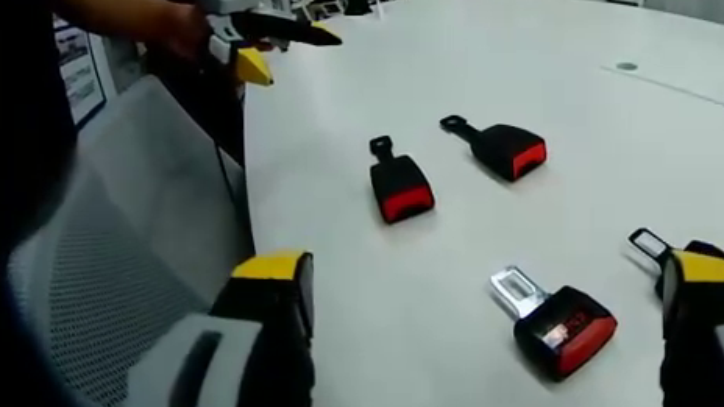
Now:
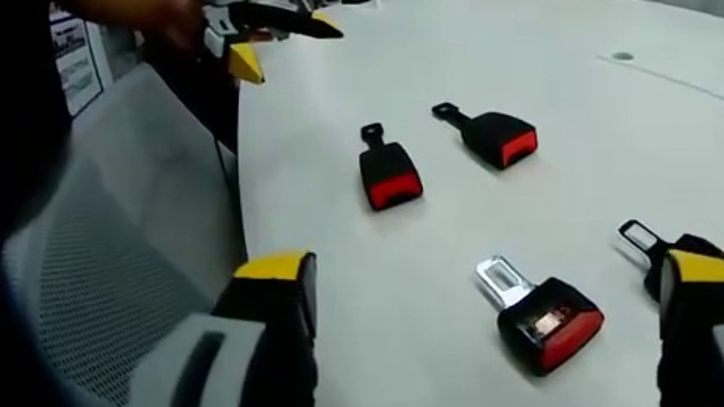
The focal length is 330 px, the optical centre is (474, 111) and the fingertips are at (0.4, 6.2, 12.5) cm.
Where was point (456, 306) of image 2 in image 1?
[469, 315]
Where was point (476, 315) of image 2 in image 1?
[491, 324]
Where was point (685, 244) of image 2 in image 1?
[692, 248]
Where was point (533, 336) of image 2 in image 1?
[550, 343]
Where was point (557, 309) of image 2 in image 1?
[573, 316]
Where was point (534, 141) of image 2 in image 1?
[543, 152]
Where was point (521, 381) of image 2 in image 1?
[537, 386]
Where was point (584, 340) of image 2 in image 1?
[598, 346]
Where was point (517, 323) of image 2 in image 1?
[533, 331]
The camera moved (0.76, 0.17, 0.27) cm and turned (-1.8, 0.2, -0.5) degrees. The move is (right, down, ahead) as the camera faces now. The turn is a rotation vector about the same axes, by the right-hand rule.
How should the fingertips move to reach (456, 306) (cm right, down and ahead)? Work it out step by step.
In image 1: (469, 315)
Lens distortion: too large to triangulate
Depth by eye ~ 19.1 cm
Right of the camera ~ -1.2 cm
Down from the camera ~ 12.9 cm
From the fingertips = (right, down, depth) - fingertips = (-1.2, 12.9, 19.1) - (0.4, 6.2, 12.5) = (-1.6, 6.7, 6.6) cm
Between the fingers? no
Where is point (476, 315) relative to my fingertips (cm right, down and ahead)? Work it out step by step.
In image 1: (491, 324)
Lens distortion: too large to triangulate
Depth by eye ~ 18.4 cm
Right of the camera ~ 0.1 cm
Down from the camera ~ 13.2 cm
From the fingertips = (right, down, depth) - fingertips = (0.1, 13.2, 18.4) - (0.4, 6.2, 12.5) = (-0.3, 7.0, 5.9) cm
Between the fingers? no
